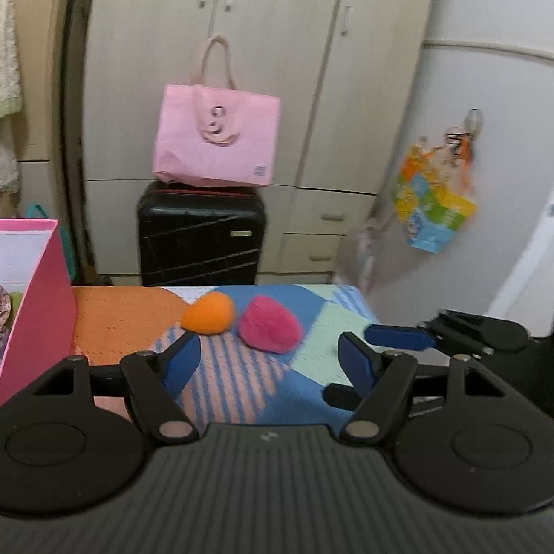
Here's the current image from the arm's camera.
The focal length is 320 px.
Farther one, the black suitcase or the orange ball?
black suitcase
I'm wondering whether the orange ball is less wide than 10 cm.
Yes.
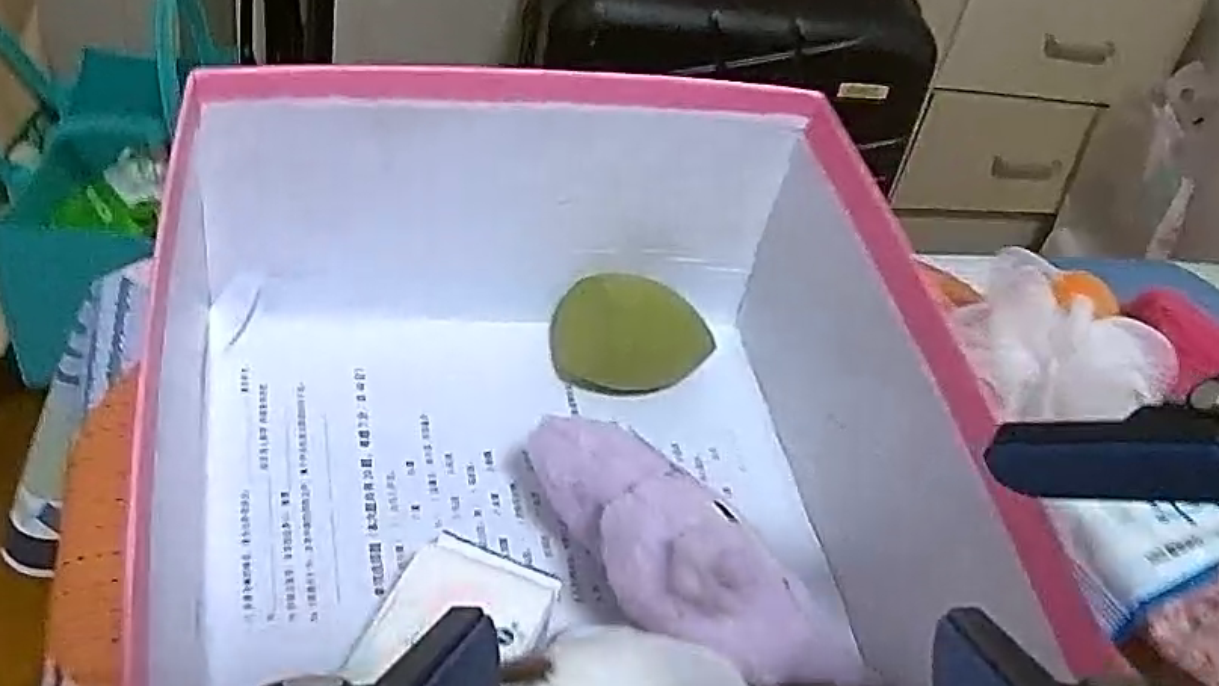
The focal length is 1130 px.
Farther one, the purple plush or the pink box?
pink box
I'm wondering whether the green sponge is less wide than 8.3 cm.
Yes.
